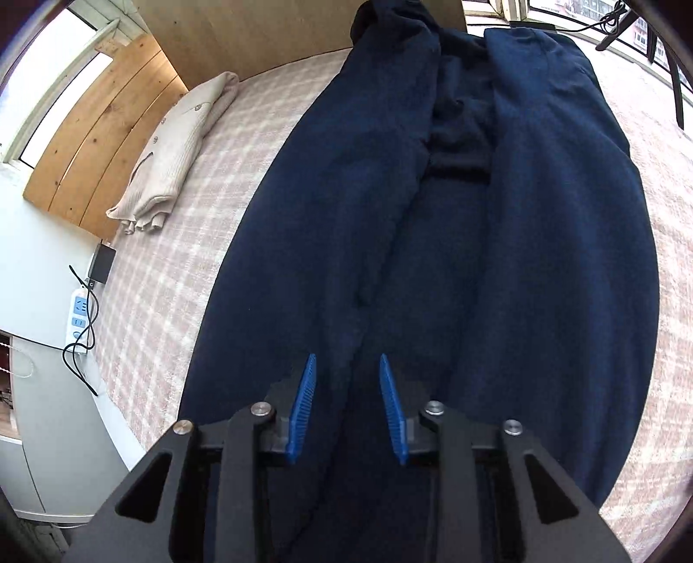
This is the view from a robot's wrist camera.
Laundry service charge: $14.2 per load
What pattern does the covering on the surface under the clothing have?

It has a pale pink and white checked pattern.

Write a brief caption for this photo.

Robot gripper over a navy garment

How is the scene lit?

Bright daylight from the windows

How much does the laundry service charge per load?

The laundry service charges $14.2 per load.

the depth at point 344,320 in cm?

approximately 13.3 cm

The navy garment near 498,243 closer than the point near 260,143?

yes

